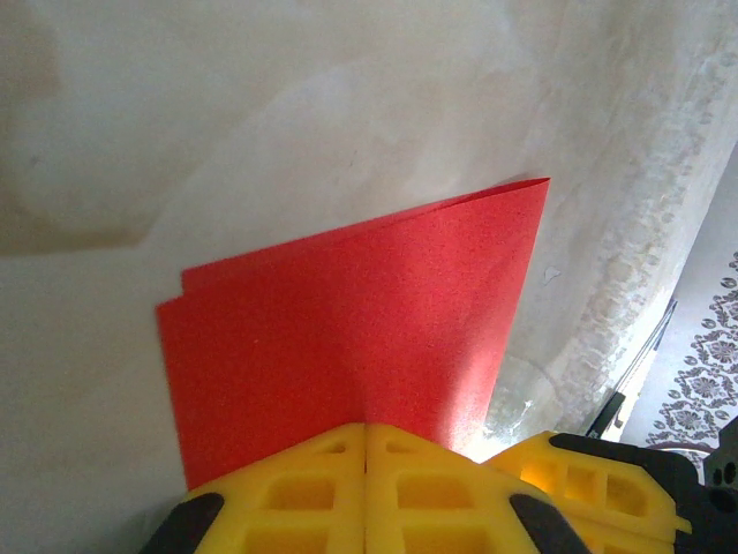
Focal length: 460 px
### depth of pixel <20, 164>
In centimetres, please. Digits only.
3.7

### depth of pixel <510, 248>
In centimetres, please. Digits only.
11.5

### depth of pixel <644, 511>
In centimetres, please. Digits only.
12.3

### depth of pixel <629, 208>
In centimetres, please. Digits only.
20.3

